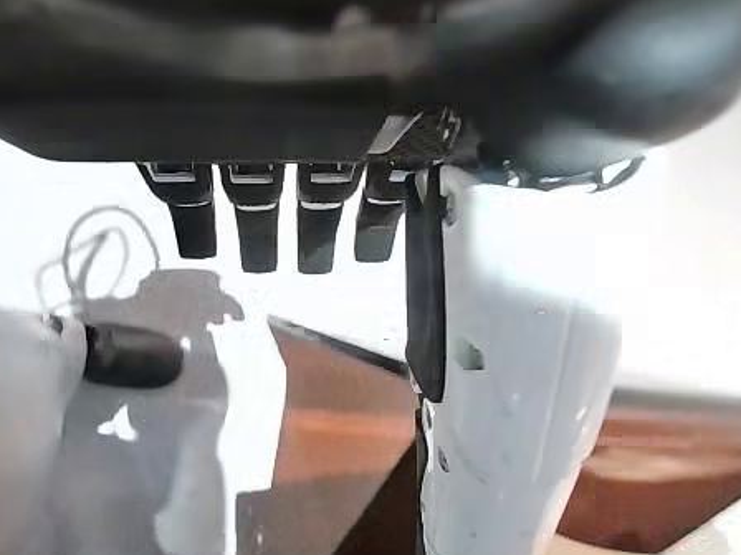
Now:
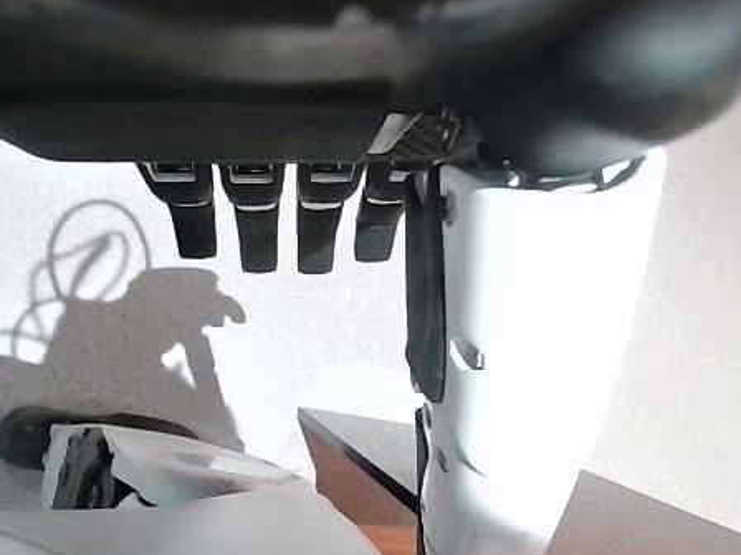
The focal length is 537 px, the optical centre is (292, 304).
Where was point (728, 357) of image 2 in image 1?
[669, 257]
